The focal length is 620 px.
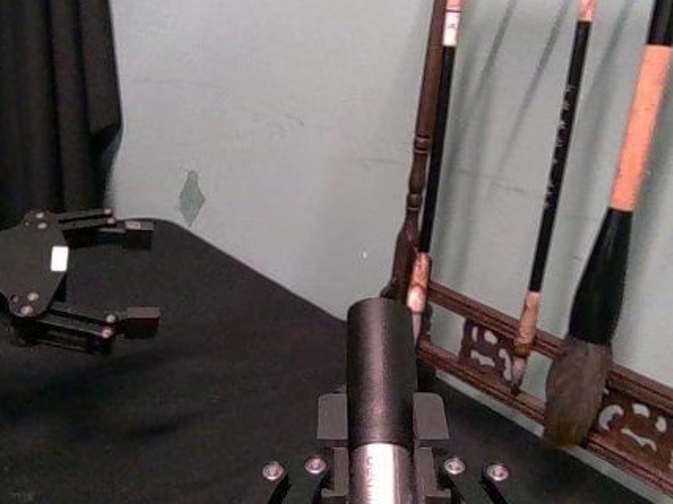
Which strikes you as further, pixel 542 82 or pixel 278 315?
pixel 278 315

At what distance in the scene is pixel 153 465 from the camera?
15.73 inches

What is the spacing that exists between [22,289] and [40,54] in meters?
0.669

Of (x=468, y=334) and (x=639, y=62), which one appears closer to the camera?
(x=639, y=62)

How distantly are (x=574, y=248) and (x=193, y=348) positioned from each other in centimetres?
32.2

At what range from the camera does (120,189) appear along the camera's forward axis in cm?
99.7

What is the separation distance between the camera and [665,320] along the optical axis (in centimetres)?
37.6

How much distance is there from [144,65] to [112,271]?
0.337 meters

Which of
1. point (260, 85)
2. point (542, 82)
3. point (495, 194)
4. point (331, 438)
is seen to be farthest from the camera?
point (260, 85)

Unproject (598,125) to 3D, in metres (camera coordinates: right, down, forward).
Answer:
(0.167, -0.081, 0.387)

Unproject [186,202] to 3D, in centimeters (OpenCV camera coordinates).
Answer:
(-19.9, -6.7, 82.9)

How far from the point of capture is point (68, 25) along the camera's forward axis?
883mm

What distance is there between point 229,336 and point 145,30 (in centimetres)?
49.8

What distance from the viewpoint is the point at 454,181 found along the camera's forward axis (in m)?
0.483

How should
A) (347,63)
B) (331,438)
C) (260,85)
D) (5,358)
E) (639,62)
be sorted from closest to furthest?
(331,438)
(639,62)
(5,358)
(347,63)
(260,85)

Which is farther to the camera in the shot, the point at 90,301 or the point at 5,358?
the point at 90,301

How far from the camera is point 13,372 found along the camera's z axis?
1.591 ft

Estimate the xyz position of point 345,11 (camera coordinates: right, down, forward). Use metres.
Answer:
(0.008, -0.215, 0.543)

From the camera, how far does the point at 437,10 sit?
0.381m

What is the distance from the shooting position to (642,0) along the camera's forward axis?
1.156ft

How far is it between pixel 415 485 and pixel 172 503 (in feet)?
0.884

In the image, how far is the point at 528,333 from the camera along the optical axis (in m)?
0.370

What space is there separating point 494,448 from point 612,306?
0.548 ft
